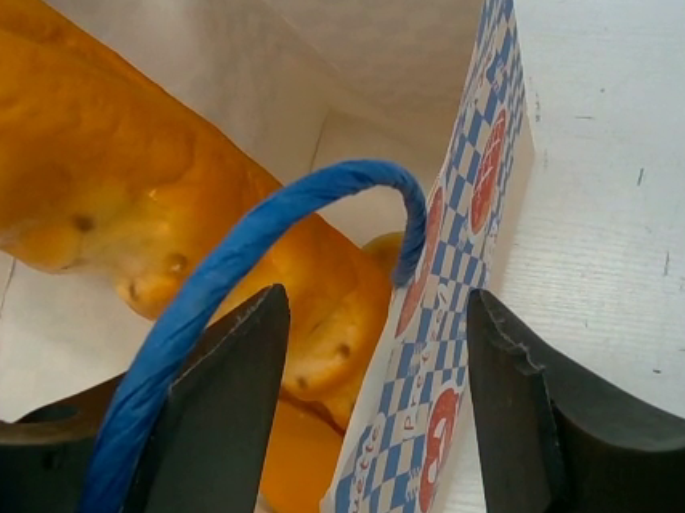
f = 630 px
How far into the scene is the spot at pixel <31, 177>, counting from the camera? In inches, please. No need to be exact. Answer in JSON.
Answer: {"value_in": 7}
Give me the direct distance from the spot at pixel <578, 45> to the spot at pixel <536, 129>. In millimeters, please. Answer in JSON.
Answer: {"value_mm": 66}
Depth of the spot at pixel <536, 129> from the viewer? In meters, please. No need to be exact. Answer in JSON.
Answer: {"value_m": 0.42}
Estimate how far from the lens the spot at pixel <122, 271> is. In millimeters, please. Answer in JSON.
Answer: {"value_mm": 227}
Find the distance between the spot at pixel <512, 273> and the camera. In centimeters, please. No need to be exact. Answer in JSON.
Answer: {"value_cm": 41}
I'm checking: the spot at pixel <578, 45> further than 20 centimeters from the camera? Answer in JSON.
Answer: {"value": true}
